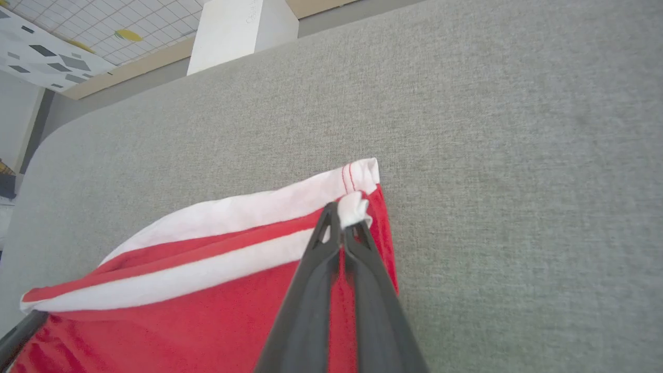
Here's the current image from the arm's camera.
- Measure the straight-line distance from the surface at (x=418, y=143) to the surface at (x=375, y=27). In mm, please.
- About 102 millimeters
- Measure the straight-line distance from the surface at (x=352, y=140) to the surface at (x=611, y=114). In mm, please.
- About 123 millimeters
- Measure the straight-line distance from the surface at (x=169, y=70) to the surface at (x=135, y=223). In mm, please.
- About 995 millimeters
- Would the surface at (x=135, y=223) be farther from the viewpoint than the surface at (x=352, y=140)? Answer yes or no.
- Yes
- I'd like to know which is nearer the camera: the surface at (x=170, y=247) or the surface at (x=169, y=70).
- The surface at (x=170, y=247)
- So how far away from us is the surface at (x=418, y=143) in this picture? In mm, please.
- About 142 millimeters
- How far away from the viewer does the surface at (x=611, y=114) sit? In mm, please.
- About 111 millimeters
- Could you estimate how far the surface at (x=375, y=27) is from the camera? In mm, please.
- About 185 millimeters
